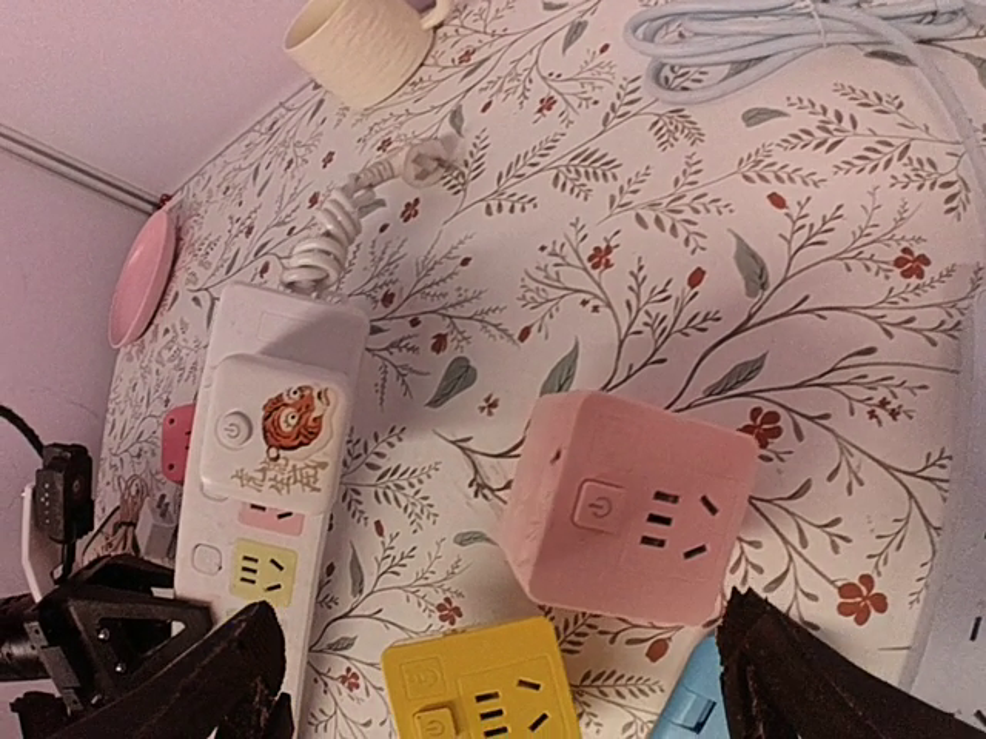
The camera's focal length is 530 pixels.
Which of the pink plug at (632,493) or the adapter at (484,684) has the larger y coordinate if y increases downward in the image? the adapter
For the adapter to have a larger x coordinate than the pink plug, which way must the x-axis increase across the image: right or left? left
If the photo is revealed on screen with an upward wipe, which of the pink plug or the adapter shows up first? the adapter
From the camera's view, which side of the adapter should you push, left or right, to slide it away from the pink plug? right
